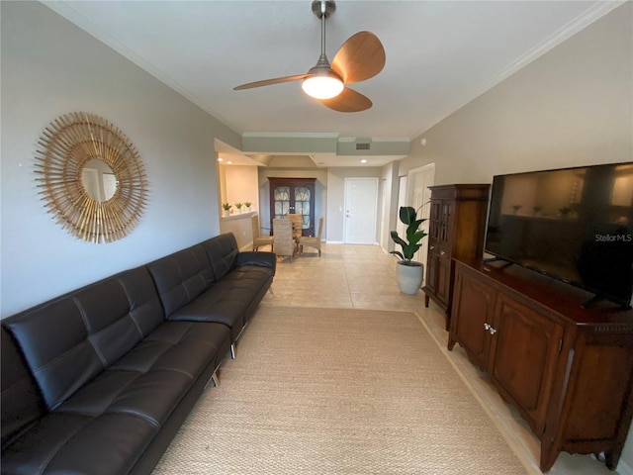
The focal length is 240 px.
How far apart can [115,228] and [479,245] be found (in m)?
3.35

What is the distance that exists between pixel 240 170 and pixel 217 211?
392cm

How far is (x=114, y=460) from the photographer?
0.95m

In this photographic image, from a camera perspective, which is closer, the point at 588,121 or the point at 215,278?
the point at 588,121

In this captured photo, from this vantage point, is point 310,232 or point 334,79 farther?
point 310,232

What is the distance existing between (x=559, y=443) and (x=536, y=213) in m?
1.32

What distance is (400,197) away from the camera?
5637mm

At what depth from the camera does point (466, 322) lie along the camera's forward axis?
2.08 m

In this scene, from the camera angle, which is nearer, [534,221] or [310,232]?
[534,221]

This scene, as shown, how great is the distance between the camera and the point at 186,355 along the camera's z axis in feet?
5.10

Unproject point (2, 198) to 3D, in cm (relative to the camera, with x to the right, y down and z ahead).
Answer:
(-161, -20, 125)

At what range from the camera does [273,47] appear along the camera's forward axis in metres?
1.90

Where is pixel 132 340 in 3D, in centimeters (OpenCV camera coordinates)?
(-126, 70, 166)

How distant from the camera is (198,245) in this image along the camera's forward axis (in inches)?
111

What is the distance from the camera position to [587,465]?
1.37m

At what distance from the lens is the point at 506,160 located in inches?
87.3

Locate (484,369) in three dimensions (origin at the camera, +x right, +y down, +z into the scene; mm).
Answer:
(1260, 993, 1831)

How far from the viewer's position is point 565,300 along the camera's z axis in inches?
54.2

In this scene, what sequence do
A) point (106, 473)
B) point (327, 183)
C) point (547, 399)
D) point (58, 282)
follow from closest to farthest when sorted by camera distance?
point (106, 473)
point (547, 399)
point (58, 282)
point (327, 183)

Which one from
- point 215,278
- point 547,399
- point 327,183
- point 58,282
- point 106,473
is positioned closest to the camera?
point 106,473

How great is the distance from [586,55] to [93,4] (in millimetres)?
3098

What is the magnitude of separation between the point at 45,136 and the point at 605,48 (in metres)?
3.37

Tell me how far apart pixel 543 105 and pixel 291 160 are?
6.06 metres
